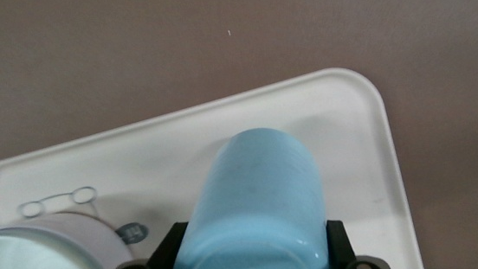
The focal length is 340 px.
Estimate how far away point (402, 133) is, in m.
0.24
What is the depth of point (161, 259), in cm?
12.5
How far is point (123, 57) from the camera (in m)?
0.23
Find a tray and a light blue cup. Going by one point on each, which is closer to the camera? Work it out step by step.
Tray: at (135, 176), depth ≈ 24.2 cm
Light blue cup: at (253, 254), depth ≈ 11.2 cm
Depths: 11.2 < 24.2
Closer: light blue cup
